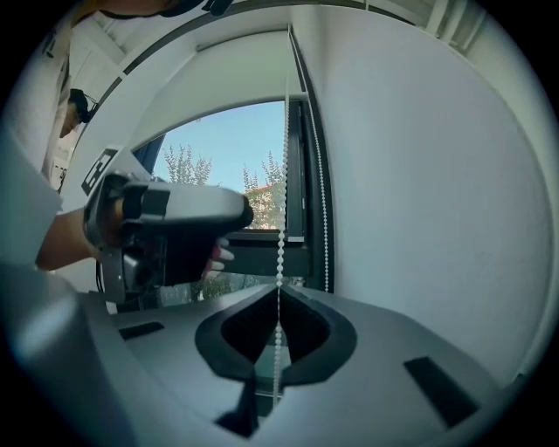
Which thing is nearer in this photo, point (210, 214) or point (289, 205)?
point (210, 214)

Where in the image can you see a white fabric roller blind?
(228, 82)

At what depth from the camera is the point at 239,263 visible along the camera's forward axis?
27.5 cm

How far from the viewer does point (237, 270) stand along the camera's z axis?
0.275m

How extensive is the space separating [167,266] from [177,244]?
1.15 inches

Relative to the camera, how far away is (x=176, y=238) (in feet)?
0.326

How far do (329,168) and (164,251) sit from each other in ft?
0.884

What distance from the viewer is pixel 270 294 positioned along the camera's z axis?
0.089 m

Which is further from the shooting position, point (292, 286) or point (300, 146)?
point (300, 146)

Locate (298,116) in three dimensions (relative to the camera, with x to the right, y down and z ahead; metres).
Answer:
(0.050, -0.283, 0.299)

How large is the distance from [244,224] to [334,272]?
17.7cm

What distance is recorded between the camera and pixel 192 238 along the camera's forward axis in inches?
4.01

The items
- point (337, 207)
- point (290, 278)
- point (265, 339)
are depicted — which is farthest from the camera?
point (290, 278)

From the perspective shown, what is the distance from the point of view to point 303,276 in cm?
25.6

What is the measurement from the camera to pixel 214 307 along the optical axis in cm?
6.2

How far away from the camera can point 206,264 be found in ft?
0.401

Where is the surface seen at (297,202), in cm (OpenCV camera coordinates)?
(3.6, -3.8, 26.5)

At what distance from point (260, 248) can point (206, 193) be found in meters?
0.203
